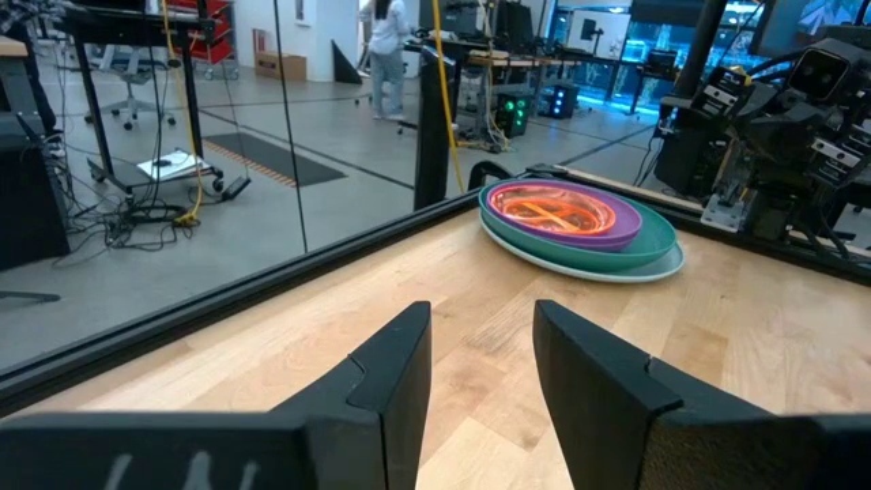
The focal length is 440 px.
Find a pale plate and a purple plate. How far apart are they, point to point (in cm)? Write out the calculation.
Pale plate: at (667, 266), depth: about 51.4 cm
Purple plate: at (609, 242), depth: about 49.4 cm
Gap in the image plane: about 8.1 cm
Depth gap = 51.4 - 49.4 = 2.0 cm
Straight-line distance = sqrt(gap in the image plane^2 + depth gap^2) = sqrt(8.1^2 + 2.0^2) = 8.3 cm
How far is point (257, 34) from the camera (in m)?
6.172
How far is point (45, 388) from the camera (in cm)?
28.1
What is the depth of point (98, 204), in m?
2.539
